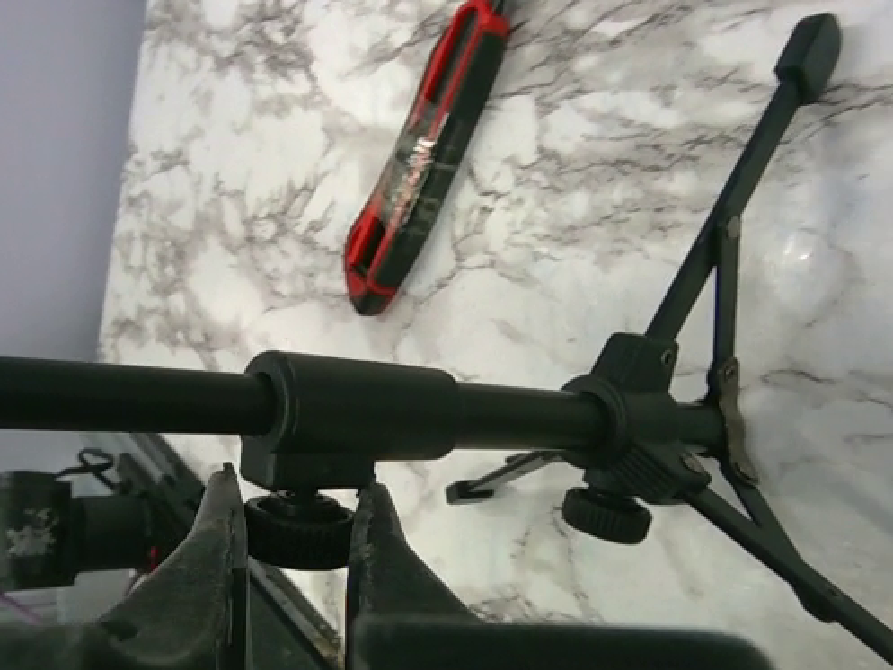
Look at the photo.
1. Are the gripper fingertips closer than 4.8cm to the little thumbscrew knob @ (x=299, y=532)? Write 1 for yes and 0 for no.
1
